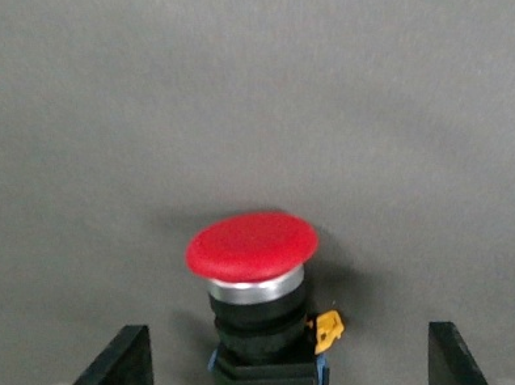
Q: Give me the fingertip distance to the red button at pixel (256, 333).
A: The red button at pixel (256, 333) is 0.031 m away.
